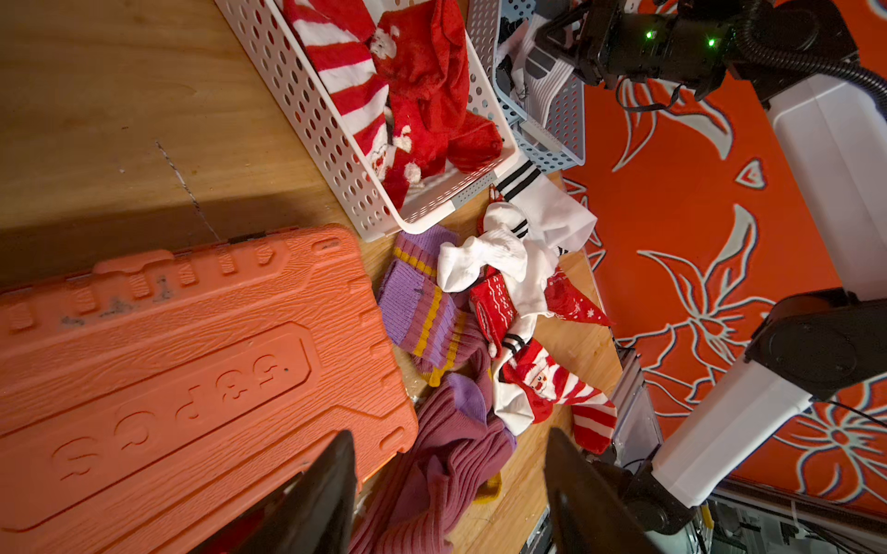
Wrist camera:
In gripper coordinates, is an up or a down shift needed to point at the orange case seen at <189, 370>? Down.
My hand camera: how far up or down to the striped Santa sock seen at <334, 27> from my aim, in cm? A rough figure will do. Up by 14 centimeters.
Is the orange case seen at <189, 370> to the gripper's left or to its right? Left.
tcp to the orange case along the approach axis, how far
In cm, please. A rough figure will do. 7 centimeters.
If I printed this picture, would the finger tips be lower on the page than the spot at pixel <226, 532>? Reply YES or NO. NO.
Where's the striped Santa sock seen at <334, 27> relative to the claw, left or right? Left.
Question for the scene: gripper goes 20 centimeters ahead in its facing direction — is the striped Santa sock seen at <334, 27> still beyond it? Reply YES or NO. YES.
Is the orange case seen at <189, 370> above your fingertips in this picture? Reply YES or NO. YES.
